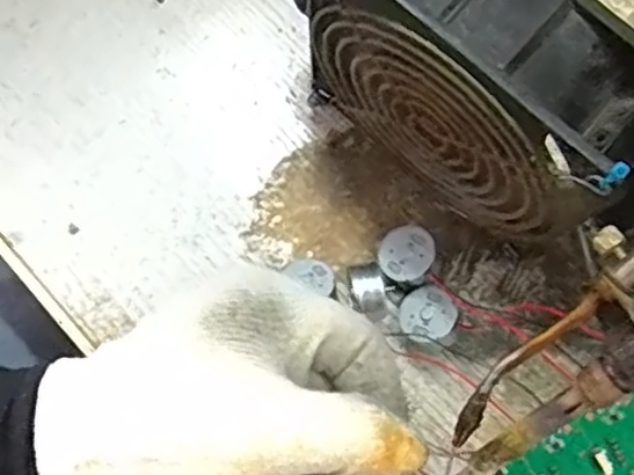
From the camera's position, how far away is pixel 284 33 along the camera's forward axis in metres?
0.336

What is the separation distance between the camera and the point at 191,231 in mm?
316

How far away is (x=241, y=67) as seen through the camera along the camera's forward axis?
33.2 cm

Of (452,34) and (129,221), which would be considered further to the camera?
(129,221)

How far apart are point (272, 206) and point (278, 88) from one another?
2.20 inches

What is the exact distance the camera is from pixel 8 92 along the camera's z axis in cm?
32.6

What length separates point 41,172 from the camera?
31.9 cm

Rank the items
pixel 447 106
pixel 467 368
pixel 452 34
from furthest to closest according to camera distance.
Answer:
pixel 467 368
pixel 447 106
pixel 452 34

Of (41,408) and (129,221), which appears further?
(129,221)

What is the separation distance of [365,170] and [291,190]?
0.034 metres

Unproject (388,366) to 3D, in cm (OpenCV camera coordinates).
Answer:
(2.4, 4.4, 24.6)

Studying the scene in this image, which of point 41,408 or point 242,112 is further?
point 242,112

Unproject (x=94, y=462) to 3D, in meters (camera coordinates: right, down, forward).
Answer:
(-0.064, 0.065, 0.209)

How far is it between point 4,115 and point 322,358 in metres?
0.187

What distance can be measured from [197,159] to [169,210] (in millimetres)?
26

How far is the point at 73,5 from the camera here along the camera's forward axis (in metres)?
0.334

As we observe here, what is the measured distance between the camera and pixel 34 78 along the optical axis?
327 millimetres

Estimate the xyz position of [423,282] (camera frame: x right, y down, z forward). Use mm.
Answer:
(45, 19, 302)

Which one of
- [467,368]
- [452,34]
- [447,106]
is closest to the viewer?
[452,34]

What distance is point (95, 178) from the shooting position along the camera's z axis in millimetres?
319

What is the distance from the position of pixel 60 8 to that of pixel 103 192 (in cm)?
9.0

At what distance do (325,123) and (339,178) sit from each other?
0.027m

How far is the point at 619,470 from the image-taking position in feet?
0.730
